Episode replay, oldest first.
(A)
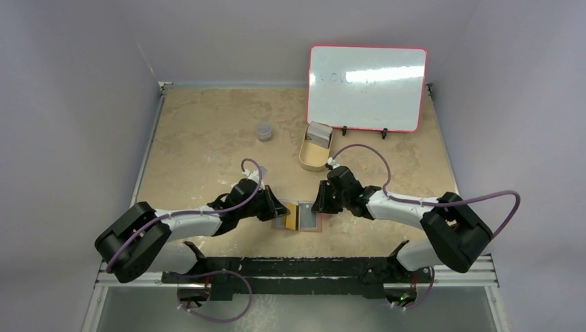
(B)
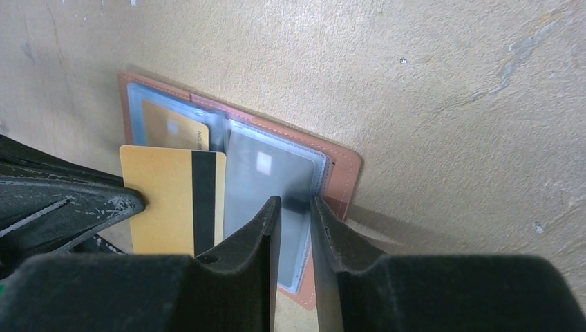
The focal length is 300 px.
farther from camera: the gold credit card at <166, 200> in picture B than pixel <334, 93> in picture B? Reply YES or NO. YES.
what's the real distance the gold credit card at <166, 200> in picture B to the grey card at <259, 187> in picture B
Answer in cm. Roughly 5.5 centimeters.
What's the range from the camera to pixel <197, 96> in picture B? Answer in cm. 16.6 centimeters from the camera.
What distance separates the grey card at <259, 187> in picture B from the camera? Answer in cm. It's about 16.3 centimeters away.
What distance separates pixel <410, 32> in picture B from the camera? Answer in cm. 10.6 centimeters from the camera.
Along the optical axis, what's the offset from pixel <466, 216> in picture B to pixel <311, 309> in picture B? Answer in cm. Depth difference is 6.5 centimeters.
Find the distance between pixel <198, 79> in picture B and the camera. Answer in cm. 16.4 centimeters.
